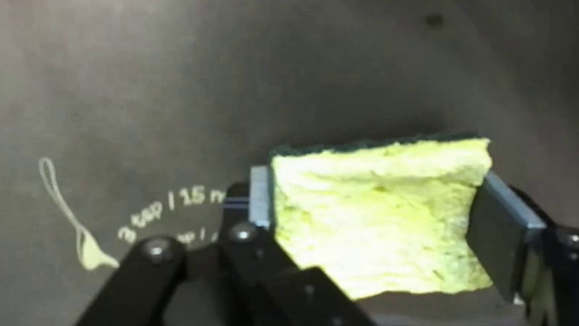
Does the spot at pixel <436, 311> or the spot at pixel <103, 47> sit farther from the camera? spot at pixel <436, 311>
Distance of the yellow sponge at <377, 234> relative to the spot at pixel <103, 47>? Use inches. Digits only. 3.8
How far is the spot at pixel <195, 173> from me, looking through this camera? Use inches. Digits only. 6.7
